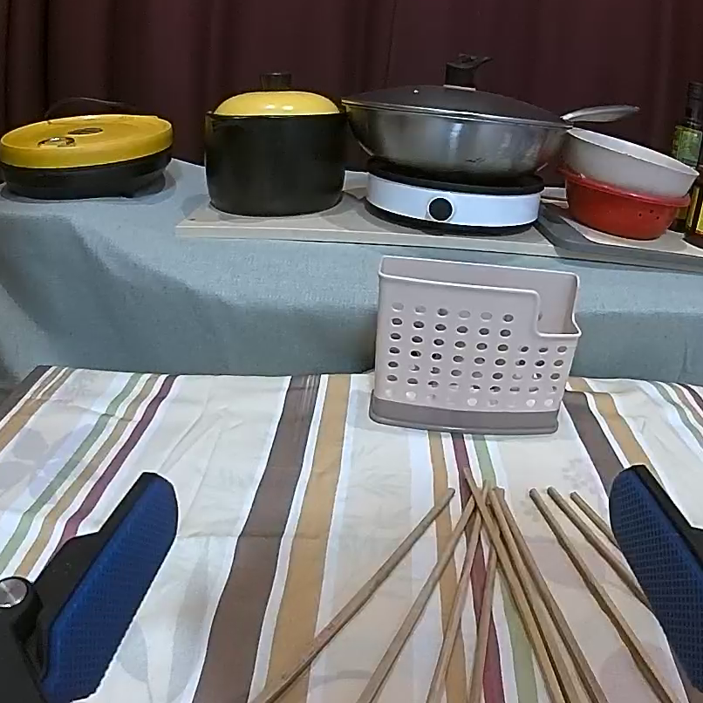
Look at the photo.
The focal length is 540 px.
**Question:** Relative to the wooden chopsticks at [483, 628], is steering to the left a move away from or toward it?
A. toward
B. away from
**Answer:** B

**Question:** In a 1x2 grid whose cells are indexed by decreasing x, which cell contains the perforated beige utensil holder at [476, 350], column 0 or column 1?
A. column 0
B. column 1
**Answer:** A

